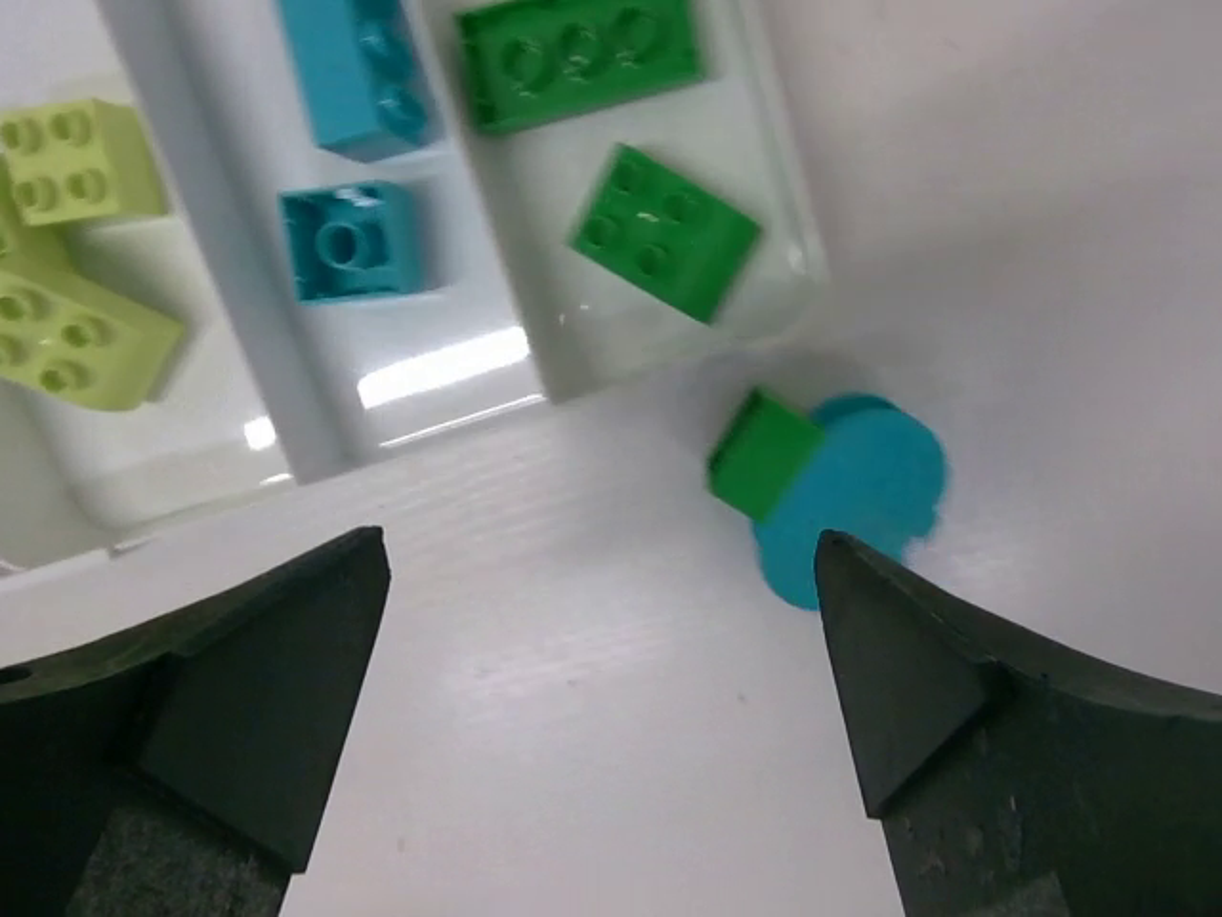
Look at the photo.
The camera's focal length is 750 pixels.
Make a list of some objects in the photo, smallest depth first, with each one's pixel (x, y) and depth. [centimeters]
1. blue toy block: [363, 92], 19.0 cm
2. blue round object: [877, 474], 20.5 cm
3. green toy block: [667, 235], 20.5 cm
4. green toy block: [768, 442], 20.6 cm
5. green toy block: [529, 63], 20.7 cm
6. blue toy block: [358, 241], 20.9 cm
7. green toy block: [65, 337], 21.2 cm
8. green toy block: [84, 159], 21.4 cm
9. white divided tray: [266, 390], 22.0 cm
10. yellow-green toy block: [42, 245], 22.4 cm

